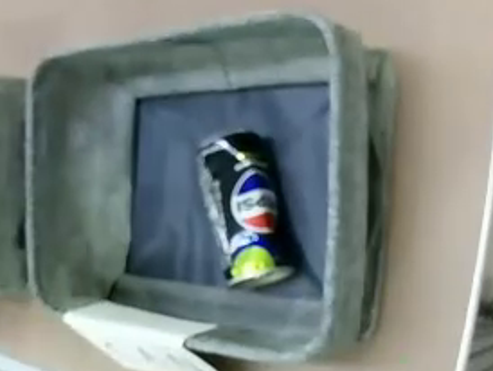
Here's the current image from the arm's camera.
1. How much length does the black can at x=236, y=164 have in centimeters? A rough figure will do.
roughly 12 centimeters
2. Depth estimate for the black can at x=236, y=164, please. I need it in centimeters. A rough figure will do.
roughly 48 centimeters
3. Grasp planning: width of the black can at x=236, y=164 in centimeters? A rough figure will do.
roughly 5 centimeters
